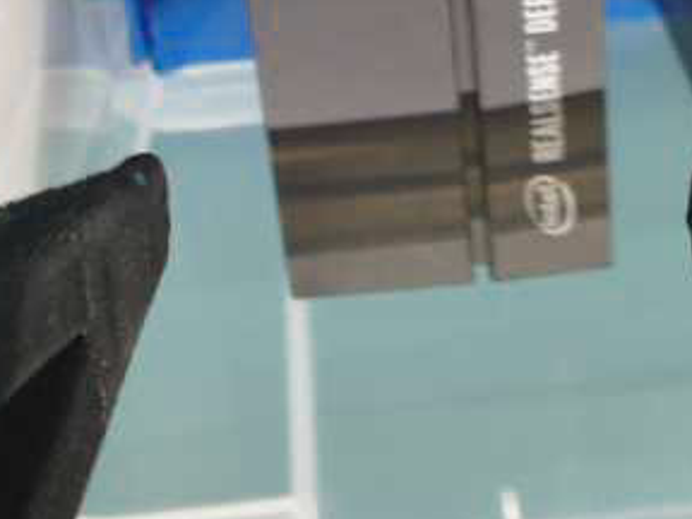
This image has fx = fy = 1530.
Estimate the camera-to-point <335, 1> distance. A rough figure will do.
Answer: 22 cm
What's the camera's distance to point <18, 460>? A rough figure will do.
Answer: 14 cm
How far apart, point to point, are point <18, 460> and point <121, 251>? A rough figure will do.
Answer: 2 cm
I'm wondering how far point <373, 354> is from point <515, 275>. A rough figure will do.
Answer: 3 cm
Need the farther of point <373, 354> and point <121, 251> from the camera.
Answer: point <373, 354>
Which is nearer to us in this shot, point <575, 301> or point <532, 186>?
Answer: point <532, 186>
